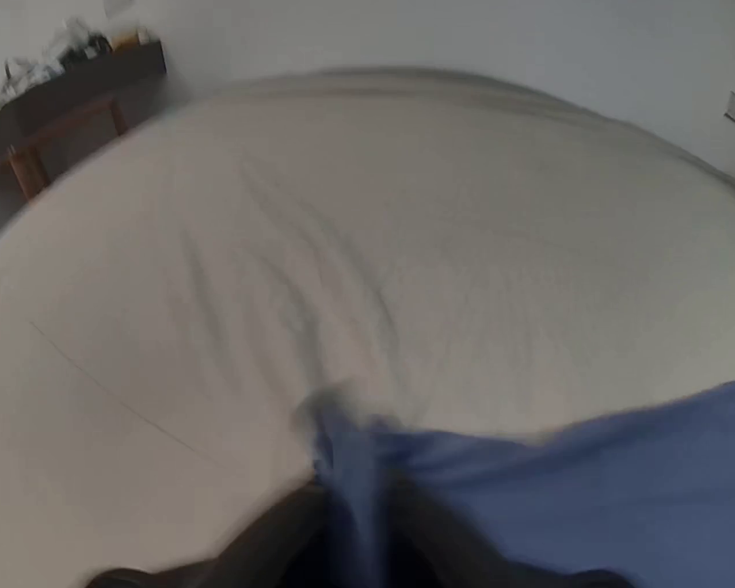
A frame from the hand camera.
(1) Which object lies further away from the lens, pixel (407, 325) or pixel (202, 243)?
Solution: Pixel (202, 243) is the farther one.
(2) what depth is pixel (498, 436) at
Solution: It's 12.1cm away.
(3) Judging from the image, how far is pixel (254, 317) from pixel (498, 436)?
Solution: Roughly 13.5cm.
(4) Tell me if pixel (566, 126) is farther away than pixel (293, 75). Answer yes or no.
Solution: no
(5) Could you estimate how far pixel (560, 320) is from the camera?
Solution: 16.6cm, roughly.
(6) How much is the distance from pixel (293, 75) to pixel (566, 126)?
Solution: About 79.3cm.
